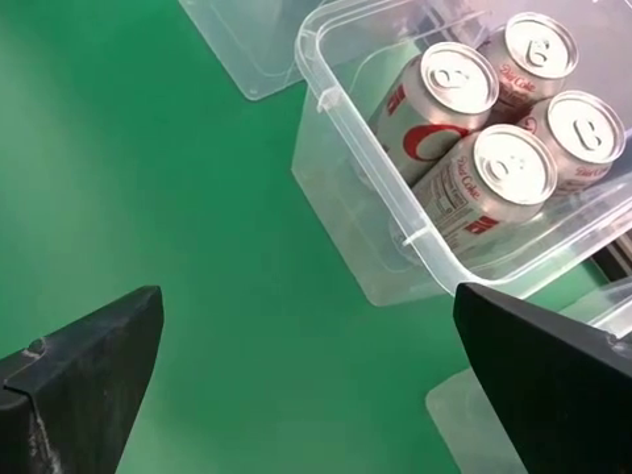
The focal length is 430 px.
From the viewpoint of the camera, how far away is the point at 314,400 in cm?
31.2

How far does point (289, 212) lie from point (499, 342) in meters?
0.272

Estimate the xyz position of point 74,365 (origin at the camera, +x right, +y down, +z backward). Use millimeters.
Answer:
(-38, 20, -65)

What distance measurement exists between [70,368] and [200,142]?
0.315 meters

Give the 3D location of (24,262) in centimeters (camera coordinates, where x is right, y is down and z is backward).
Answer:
(-21.2, 1.9, -29.2)

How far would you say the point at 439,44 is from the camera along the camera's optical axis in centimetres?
28.7

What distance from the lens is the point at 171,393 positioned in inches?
11.43

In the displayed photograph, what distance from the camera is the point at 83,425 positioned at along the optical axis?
6.8 cm

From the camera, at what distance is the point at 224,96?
1.234 feet

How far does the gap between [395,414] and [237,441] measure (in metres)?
0.118

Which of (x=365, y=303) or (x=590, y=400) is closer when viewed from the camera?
(x=590, y=400)

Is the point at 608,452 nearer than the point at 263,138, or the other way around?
the point at 608,452

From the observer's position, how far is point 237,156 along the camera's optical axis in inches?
14.19

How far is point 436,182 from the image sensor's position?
290 mm

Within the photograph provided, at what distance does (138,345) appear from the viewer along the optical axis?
88 millimetres

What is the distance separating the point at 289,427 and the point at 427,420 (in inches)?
4.18

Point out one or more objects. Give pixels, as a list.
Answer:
- silver soda cans (491, 125)

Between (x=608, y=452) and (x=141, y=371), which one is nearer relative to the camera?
(x=608, y=452)
